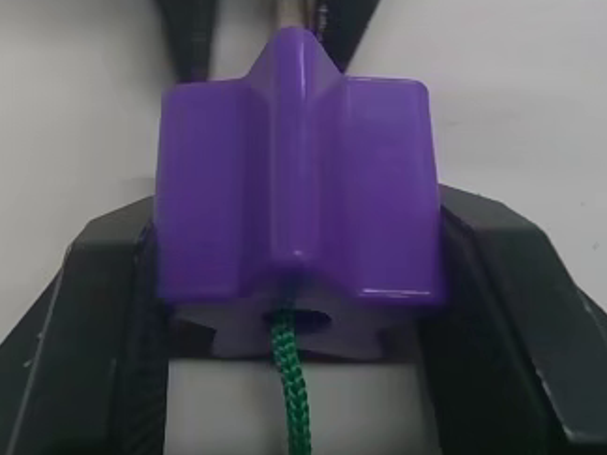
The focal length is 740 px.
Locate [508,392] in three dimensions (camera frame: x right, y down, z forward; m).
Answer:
(0.017, 0.014, 0.068)

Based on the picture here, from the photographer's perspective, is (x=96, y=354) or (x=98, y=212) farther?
(x=98, y=212)

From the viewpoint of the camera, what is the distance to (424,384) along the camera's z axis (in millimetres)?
97

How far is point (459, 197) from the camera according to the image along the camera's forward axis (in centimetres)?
8.6

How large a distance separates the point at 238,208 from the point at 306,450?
28 mm

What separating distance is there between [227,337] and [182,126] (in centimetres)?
2.5

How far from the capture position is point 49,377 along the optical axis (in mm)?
62

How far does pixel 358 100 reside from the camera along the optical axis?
0.281 feet

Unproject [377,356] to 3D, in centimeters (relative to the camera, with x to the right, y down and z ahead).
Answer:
(0.9, 1.6, 9.4)

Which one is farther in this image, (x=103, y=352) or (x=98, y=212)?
(x=98, y=212)

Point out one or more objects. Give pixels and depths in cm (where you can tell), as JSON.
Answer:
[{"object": "glossy ridged purple block", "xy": [296, 193], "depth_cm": 7.6}, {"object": "lace", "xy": [295, 450]}]

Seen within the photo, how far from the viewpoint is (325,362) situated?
9.7 centimetres

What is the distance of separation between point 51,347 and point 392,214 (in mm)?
38

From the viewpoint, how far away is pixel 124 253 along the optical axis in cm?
7.2

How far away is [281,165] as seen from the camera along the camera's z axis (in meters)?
0.08

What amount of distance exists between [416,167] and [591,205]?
0.04 metres

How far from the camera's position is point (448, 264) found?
3.08 inches
